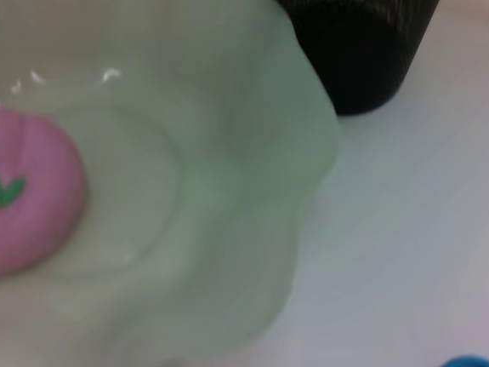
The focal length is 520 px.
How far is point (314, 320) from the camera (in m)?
0.23
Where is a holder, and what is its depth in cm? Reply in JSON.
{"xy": [357, 27], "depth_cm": 22.7}
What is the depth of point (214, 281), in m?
0.23
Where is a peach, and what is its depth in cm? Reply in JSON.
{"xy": [30, 201], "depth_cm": 21.7}
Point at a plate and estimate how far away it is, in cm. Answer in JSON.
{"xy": [247, 215], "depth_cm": 24.4}
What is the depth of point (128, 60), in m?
0.28
